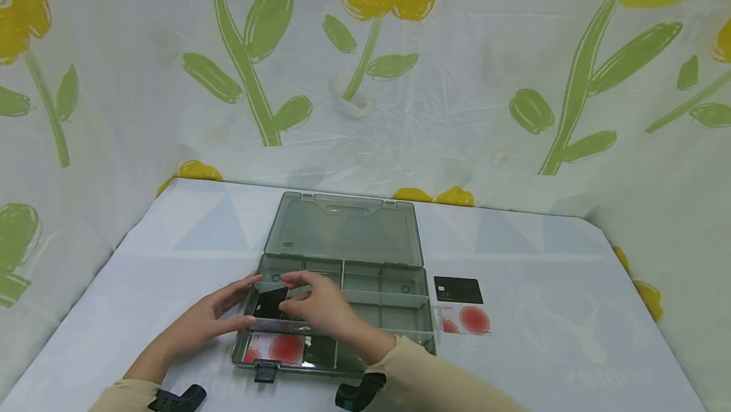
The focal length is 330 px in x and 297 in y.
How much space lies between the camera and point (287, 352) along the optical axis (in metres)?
0.52

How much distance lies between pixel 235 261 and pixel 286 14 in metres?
0.49

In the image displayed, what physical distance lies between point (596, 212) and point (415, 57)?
1.921 ft

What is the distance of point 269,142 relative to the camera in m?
0.69

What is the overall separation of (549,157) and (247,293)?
2.143 ft

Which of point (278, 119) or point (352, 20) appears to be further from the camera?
point (278, 119)

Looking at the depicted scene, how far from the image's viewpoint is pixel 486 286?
2.136 feet

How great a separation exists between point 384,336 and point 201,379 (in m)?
0.28

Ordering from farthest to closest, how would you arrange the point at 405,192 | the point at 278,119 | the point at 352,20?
the point at 405,192 > the point at 278,119 > the point at 352,20

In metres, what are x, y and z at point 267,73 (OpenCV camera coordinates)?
(-0.179, -0.270, 0.579)

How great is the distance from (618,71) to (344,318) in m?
0.62

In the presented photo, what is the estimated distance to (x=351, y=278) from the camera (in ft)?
2.08

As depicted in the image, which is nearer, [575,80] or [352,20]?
[352,20]

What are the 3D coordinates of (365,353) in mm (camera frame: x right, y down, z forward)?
(-1, 202, 425)

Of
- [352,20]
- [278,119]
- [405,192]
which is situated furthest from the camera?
[405,192]

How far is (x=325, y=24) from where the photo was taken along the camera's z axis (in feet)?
1.71

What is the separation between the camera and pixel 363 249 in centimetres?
65.4

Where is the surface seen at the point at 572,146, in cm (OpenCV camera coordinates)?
(41.2, -13.4, 68.0)

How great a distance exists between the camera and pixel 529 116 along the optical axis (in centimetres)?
63.3

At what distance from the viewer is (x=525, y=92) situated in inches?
23.62

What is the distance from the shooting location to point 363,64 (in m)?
0.57

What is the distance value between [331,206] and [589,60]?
1.820ft
